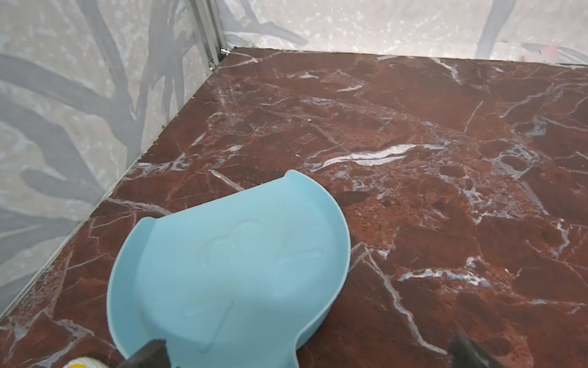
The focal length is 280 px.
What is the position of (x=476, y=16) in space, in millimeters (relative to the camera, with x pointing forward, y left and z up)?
(346, -229, 195)

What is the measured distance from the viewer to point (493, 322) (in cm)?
15.5

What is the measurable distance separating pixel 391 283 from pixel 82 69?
338mm

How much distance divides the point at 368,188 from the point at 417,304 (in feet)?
0.303

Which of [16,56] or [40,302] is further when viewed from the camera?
[16,56]

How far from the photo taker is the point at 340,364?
151 millimetres

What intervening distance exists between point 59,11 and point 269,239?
0.274 m

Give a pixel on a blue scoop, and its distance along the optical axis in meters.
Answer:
(230, 266), 0.190 meters

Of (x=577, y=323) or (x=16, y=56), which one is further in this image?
(x=16, y=56)

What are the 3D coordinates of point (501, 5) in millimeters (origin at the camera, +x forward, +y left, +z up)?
(331, -251, 200)

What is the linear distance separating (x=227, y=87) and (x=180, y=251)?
216 mm

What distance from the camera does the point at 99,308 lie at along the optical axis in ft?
0.613

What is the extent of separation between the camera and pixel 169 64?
1.284 feet

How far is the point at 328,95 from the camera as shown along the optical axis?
322mm

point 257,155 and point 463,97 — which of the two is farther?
point 463,97

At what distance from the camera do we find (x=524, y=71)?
31.7 centimetres

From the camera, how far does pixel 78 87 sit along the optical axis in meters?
0.293

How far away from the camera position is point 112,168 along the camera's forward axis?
330 millimetres
